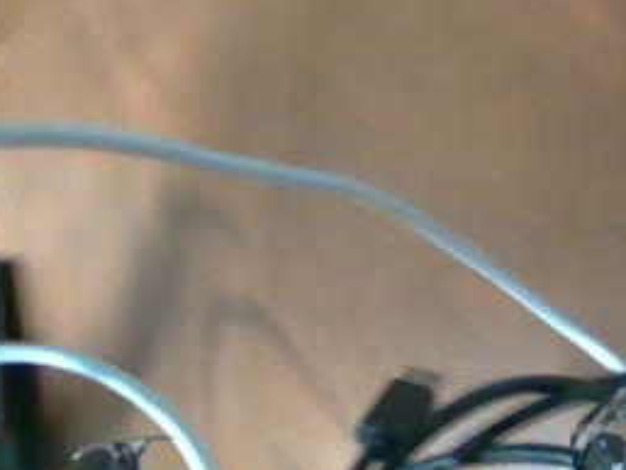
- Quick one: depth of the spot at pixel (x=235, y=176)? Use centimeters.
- Somewhere near 44.7 cm.
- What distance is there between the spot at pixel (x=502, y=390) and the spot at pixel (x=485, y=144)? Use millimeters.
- Around 103 mm.
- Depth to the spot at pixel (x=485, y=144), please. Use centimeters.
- Around 32.0 cm.
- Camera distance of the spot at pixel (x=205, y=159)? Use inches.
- The depth is 18.4 in.
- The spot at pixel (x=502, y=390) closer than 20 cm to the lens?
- No
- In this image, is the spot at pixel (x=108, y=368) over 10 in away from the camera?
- Yes
